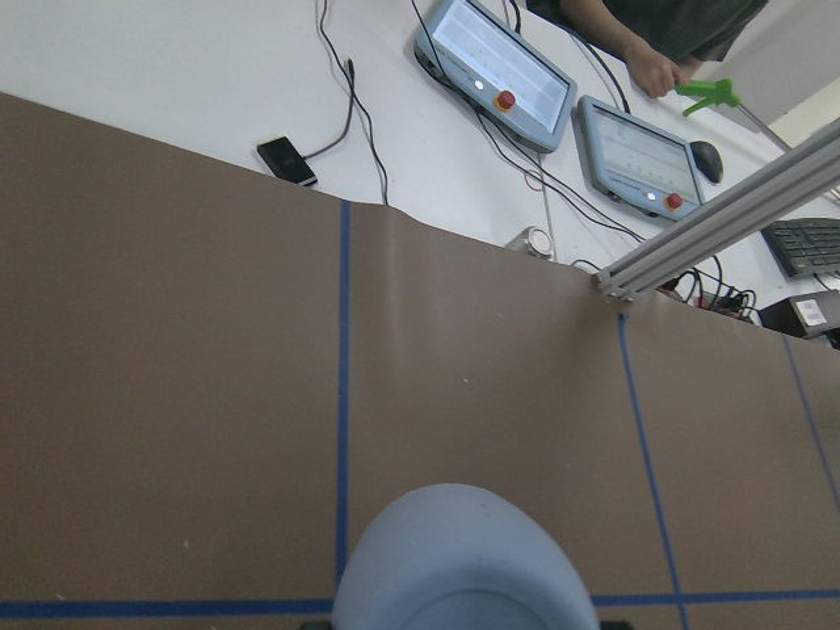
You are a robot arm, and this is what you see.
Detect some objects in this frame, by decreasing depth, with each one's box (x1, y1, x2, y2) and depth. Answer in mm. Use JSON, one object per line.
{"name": "black computer mouse", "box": [690, 140, 723, 184], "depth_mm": 1284}
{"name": "black keyboard", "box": [761, 218, 840, 277], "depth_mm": 1270}
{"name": "silver metal cylinder", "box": [505, 226, 553, 260], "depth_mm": 827}
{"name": "black smartphone", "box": [257, 136, 318, 186], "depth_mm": 748}

